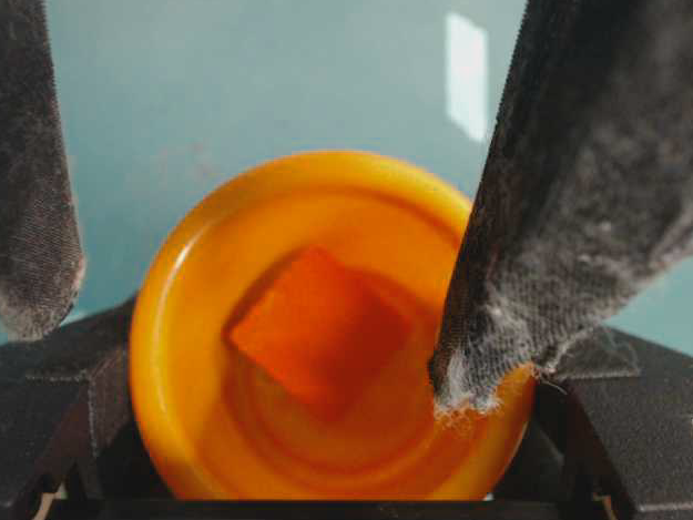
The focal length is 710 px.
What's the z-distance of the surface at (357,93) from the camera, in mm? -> about 215 millimeters
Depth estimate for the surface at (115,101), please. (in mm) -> about 203 millimeters
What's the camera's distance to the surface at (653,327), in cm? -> about 21.9 centimeters
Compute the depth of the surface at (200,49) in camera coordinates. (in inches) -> about 8.2 inches
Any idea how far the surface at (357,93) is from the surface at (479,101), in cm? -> about 3.9 centimeters
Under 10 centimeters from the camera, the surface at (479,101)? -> no
